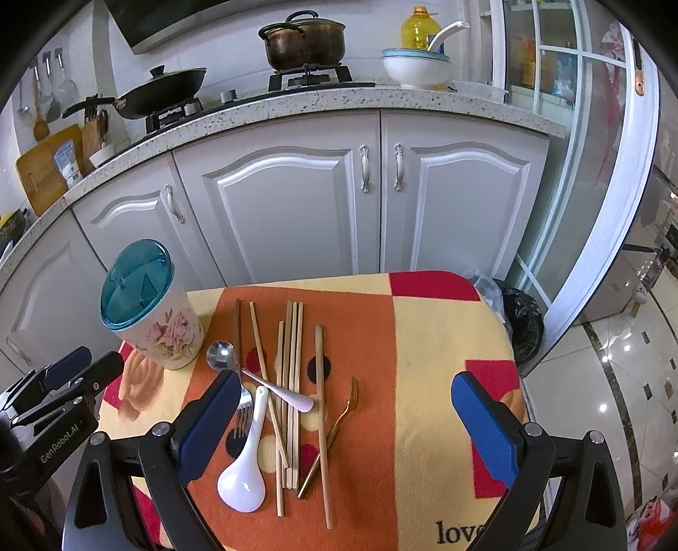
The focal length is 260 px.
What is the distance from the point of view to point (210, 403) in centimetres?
8.3

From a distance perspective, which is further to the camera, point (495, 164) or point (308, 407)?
point (495, 164)

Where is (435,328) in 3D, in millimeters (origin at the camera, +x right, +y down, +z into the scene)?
(119, 35, 316)

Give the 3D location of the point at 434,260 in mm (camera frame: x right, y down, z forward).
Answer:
(262, -112, 694)

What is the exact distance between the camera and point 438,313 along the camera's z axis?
332 mm

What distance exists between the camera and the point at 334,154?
46.8 centimetres

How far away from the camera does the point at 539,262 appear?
63.7 centimetres

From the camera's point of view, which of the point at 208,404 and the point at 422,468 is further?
the point at 422,468

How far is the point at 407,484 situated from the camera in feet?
0.655

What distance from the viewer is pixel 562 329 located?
531 millimetres

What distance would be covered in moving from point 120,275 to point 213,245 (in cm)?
36.8

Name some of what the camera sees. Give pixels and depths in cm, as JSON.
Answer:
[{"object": "checked blanket", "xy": [445, 339], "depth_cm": 30.4}, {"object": "white ceramic spoon", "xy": [244, 479], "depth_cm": 20.3}, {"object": "steel fork", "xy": [243, 418], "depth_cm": 25.5}, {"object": "steel spoon", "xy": [220, 354], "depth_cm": 29.2}, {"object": "flowered utensil holder", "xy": [168, 335], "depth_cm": 25.6}, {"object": "small gold fork", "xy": [343, 413], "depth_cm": 25.3}]

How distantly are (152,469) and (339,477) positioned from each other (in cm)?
21.2

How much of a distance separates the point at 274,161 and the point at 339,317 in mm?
357

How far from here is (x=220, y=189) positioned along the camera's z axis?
0.498 meters

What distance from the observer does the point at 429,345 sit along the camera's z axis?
302 mm

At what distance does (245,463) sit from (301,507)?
0.072 metres

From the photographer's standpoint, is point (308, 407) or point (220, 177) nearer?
point (308, 407)
